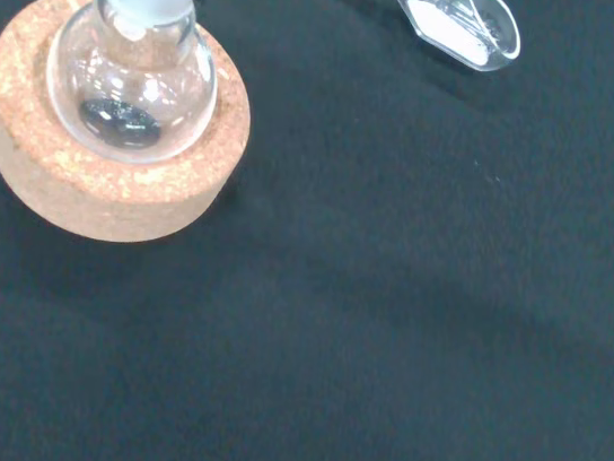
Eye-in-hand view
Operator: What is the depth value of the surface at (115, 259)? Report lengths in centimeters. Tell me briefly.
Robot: The surface at (115, 259) sits 22.4 centimeters from the camera.
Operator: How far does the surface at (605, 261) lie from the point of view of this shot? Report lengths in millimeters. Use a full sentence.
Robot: Seen from the camera, the surface at (605, 261) lies at a depth of 323 millimeters.
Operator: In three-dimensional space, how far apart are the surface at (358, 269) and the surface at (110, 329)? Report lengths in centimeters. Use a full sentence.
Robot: The direct distance between the surface at (358, 269) and the surface at (110, 329) works out to 9.5 centimeters.
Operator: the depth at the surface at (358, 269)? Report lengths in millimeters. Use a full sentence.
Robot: The distance between the lens and the surface at (358, 269) is 262 millimeters.
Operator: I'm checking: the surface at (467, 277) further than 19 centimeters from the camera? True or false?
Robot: True.
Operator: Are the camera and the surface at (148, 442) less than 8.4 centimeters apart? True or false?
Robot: False.
